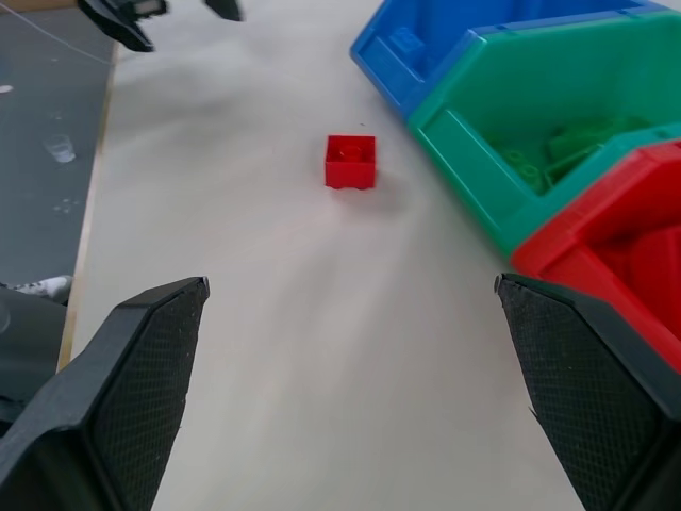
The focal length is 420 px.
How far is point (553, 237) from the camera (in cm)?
18.2
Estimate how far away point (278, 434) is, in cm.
17.6
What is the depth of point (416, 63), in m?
0.297
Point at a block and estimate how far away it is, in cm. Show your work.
Position in the image: (351, 162)
Opposite edges: (350, 135), (350, 187)
Size in the image = 187 − 135 = 52 px
Physical size ≈ 3.3 cm
Distance = focal length × physical size ÷ size in the image = 420 × 3.3 ÷ 52 = 26.7 cm
